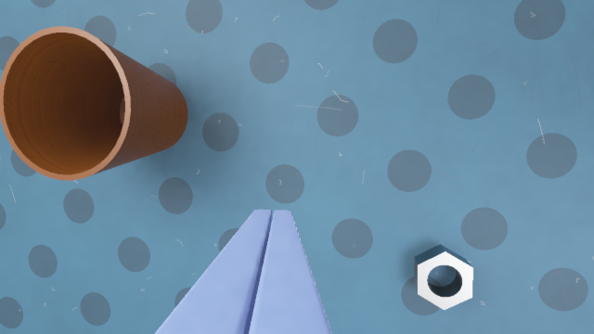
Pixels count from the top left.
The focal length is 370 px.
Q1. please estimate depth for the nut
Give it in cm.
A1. It's 24 cm away.

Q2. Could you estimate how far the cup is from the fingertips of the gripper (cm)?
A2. Around 17 cm to the cup.

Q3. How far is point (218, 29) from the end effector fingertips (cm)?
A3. 16 cm away.

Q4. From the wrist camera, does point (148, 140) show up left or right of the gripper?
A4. Left, I think.

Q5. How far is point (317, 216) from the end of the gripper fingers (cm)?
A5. Distance is 11 cm.

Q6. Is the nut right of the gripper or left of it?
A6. Going by the photo, right.

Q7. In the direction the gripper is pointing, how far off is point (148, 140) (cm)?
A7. About 7 cm, forward only.

